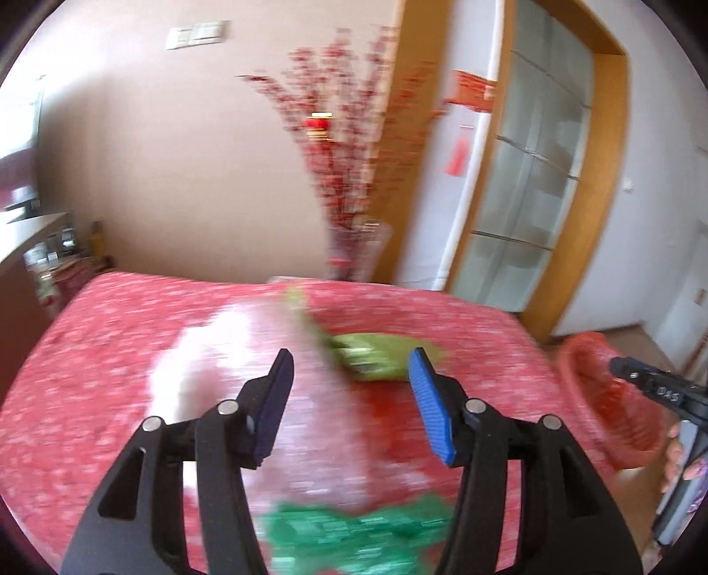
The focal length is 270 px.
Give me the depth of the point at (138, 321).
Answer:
about 249 mm
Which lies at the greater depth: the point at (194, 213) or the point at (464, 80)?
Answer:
the point at (194, 213)
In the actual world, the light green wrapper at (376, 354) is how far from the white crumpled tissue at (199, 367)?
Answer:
about 143 mm
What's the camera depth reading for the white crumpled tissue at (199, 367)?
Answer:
about 180 mm
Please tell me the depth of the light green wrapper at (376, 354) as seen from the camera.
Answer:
about 220 mm
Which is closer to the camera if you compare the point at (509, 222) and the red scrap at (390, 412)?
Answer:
the red scrap at (390, 412)
